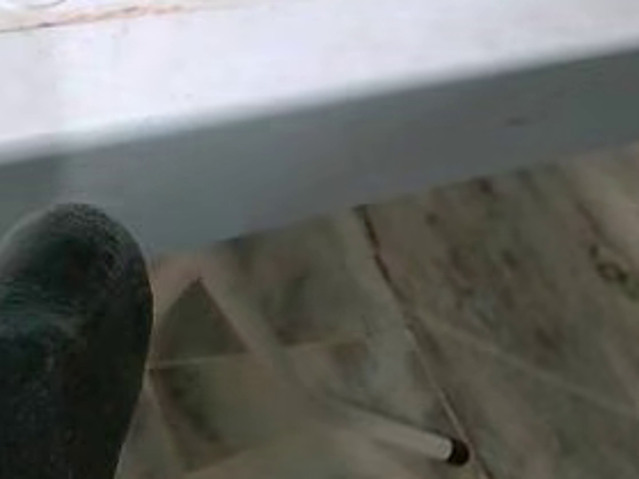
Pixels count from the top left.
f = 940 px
How far does the camera sit from point x=294, y=276?
A. 1035 mm B. 1670 mm C. 2695 mm
A.
Of point x=445, y=406 and point x=133, y=21, which one is farther from the camera?
A. point x=445, y=406 B. point x=133, y=21
A.
Determine whether point x=3, y=90 or point x=390, y=74 is closer to the camera.
A. point x=3, y=90 B. point x=390, y=74
A.
Camera-to-point x=411, y=351 range?
A. 1815 mm B. 1014 mm C. 3247 mm
B.
Point x=294, y=276 is how far from point x=305, y=278, in mm?
13 mm
